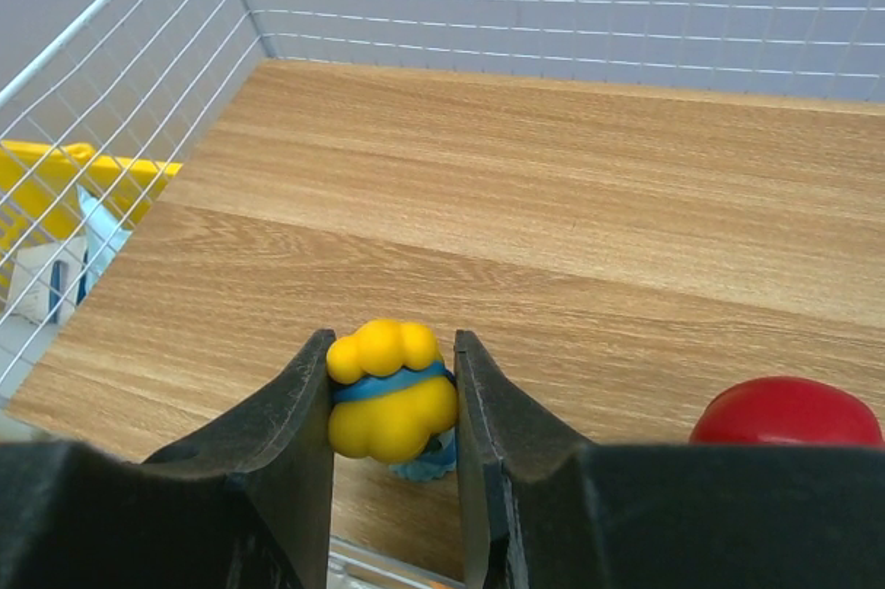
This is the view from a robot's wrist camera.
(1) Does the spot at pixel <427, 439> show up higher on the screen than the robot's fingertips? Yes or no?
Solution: no
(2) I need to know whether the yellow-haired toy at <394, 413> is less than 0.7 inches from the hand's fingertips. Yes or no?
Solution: no
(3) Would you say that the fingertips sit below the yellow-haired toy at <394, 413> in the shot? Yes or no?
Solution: no
